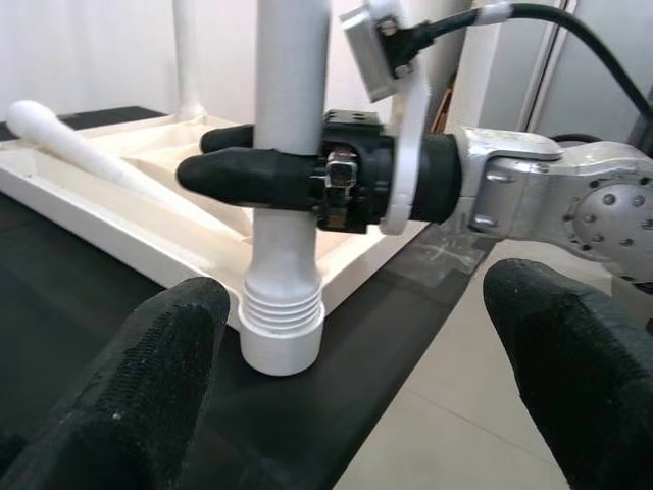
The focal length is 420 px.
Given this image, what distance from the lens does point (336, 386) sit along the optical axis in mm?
274

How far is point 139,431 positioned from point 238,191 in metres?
0.156

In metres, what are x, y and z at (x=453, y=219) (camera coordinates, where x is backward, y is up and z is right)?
(-0.226, 0.013, 0.067)

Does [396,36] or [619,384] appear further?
[396,36]

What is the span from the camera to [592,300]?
2.85 inches

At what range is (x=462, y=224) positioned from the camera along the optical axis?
226 millimetres

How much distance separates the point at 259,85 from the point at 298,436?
193 millimetres

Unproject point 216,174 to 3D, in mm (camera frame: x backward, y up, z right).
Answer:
(-203, 34, -55)

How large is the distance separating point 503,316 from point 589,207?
5.88 inches

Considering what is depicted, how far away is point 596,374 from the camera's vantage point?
0.212 feet

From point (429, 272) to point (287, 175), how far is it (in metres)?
0.265

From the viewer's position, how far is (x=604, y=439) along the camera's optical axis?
0.207 ft

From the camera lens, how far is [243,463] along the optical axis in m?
0.224

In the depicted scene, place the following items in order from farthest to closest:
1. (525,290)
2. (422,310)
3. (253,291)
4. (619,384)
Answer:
(422,310) → (253,291) → (525,290) → (619,384)

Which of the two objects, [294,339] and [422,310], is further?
[422,310]

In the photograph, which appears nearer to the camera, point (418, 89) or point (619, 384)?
point (619, 384)

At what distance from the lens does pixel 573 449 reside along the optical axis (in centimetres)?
7.0

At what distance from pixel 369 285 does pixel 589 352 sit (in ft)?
1.077

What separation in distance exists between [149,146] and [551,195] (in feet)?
1.690

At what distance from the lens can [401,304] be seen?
37.1 cm

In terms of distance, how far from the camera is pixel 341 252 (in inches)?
14.09

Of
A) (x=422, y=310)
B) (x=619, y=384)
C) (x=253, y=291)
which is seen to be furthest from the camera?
(x=422, y=310)

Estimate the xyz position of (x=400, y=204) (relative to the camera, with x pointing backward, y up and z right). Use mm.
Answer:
(-207, 20, 35)
